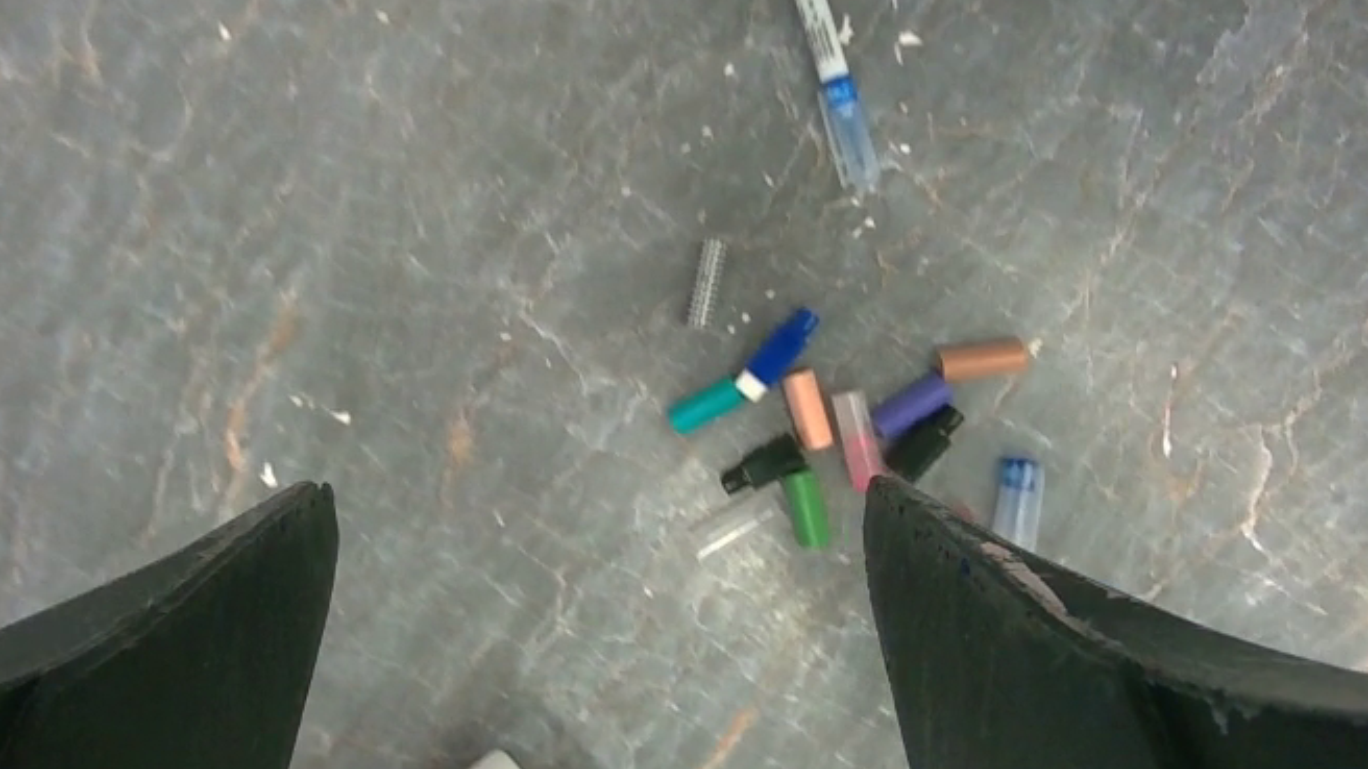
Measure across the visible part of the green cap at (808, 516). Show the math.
Physical span ~ 3.1 cm
Endpoints: (797, 472), (816, 546)
Apparent span = sqrt((816 - 797)**2 + (546 - 472)**2) = 76 px
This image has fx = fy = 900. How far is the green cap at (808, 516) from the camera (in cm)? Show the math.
Depth = focal length * physical span / apparent span = 900 * 3.1 / 76 = 36.7 cm
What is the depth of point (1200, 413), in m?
0.33
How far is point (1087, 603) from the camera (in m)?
0.09
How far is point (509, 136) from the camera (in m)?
0.39
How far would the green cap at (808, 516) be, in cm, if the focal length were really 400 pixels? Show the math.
Depth = focal length * physical span / apparent span = 400 * 3.1 / 76 = 16.3 cm
